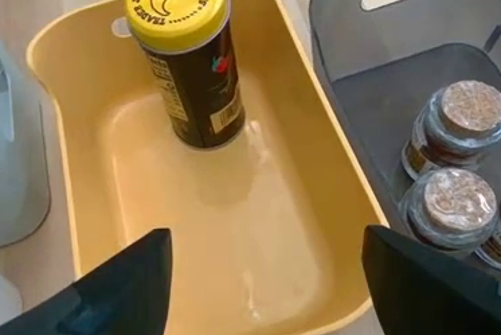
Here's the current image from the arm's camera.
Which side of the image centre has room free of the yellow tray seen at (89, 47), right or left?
right
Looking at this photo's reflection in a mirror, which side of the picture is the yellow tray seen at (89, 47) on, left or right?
right
